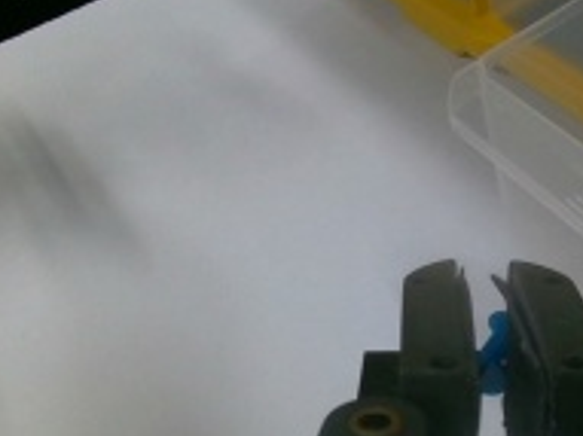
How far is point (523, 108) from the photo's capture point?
0.160m

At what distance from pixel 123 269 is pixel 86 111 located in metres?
0.138

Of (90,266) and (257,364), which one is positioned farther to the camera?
(90,266)

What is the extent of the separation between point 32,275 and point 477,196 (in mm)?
213

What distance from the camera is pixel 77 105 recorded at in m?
0.432

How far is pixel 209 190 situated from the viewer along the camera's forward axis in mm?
343

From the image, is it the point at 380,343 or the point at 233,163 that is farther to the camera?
the point at 233,163

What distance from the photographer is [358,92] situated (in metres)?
0.357

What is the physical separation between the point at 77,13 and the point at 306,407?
37.5 cm

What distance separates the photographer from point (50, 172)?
39.4 centimetres

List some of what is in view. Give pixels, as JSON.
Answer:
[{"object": "blue pin", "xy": [492, 339]}]

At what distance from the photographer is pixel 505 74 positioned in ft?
0.608

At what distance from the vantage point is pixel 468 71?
176 mm

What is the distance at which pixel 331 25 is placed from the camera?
40.6 centimetres

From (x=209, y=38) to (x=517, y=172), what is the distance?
0.312 m

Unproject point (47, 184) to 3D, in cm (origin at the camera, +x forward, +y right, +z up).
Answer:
(38.8, -12.6, 1.6)

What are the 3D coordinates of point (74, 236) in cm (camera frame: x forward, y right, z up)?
(35.2, -10.3, -1.0)

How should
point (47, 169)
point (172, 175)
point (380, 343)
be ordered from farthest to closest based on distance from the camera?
point (47, 169) → point (172, 175) → point (380, 343)
